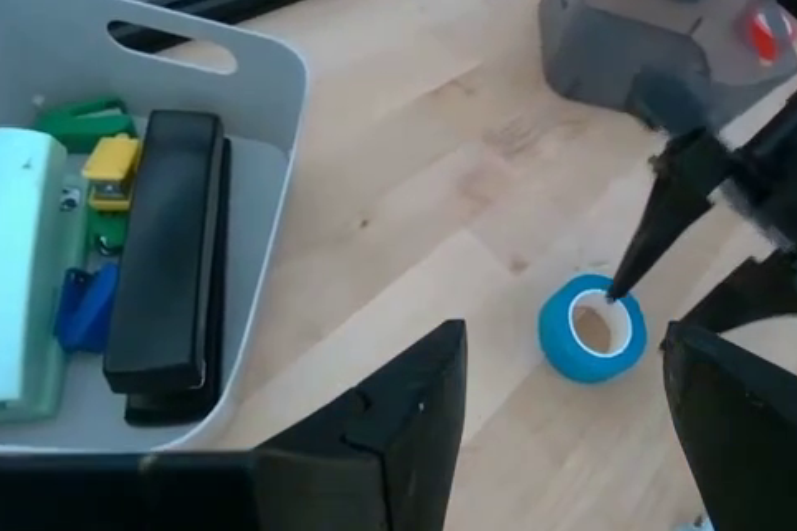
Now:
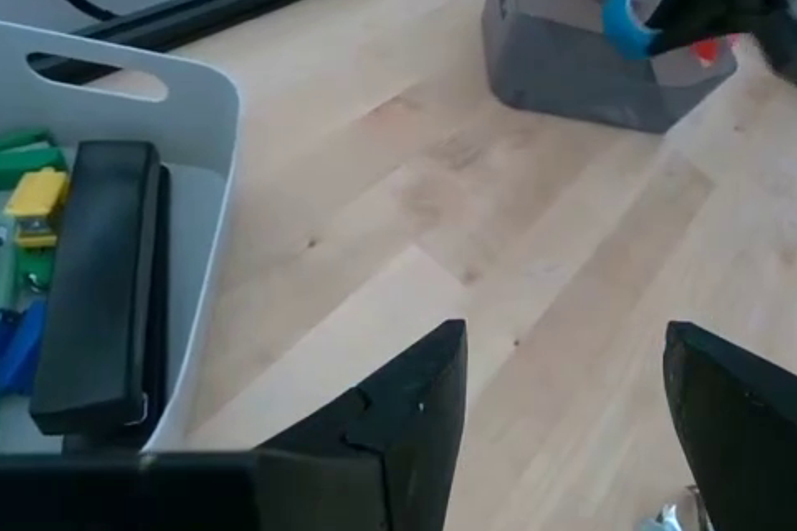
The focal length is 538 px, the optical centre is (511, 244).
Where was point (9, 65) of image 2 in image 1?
[91, 31]
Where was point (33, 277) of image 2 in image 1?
[104, 239]
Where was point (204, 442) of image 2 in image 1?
[255, 412]
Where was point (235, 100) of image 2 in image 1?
[302, 75]
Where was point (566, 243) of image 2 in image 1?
[614, 239]
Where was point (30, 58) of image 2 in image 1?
[110, 26]
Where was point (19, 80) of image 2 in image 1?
[98, 47]
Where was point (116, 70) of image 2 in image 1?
[187, 40]
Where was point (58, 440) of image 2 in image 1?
[123, 399]
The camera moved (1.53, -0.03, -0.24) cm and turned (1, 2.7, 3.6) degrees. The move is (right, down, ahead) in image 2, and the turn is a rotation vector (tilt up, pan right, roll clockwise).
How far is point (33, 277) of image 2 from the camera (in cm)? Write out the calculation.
In image 1: (104, 239)
Lens distortion: small
Without the rotation = (104, 239) rotated by (-1, -2.7, -3.6) degrees = (63, 276)
Parallax in x = 63 - 33 = 30 px
Pixels from centre = 63 - 511 = -448 px
Depth = (focal length * move right - pixels from centre * move ahead) / parallax = (538 * 1.53 - (-448) * (-0.24)) / 30 = (823.14 - 107.52) / 30 = 715.62 / 30 = 23.9 cm
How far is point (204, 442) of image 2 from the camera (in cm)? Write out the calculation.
In image 1: (255, 412)
Lens distortion: small
Without the rotation = (255, 412) rotated by (-1, -2.7, -3.6) degrees = (233, 444)
Parallax in x = 233 - 204 = 29 px
Pixels from centre = 233 - 511 = -278 px
Depth = (focal length * move right - pixels from centre * move ahead) / parallax = (538 * 1.53 - (-278) * (-0.24)) / 29 = (823.14 - 66.72) / 29 = 756.42 / 29 = 26.1 cm
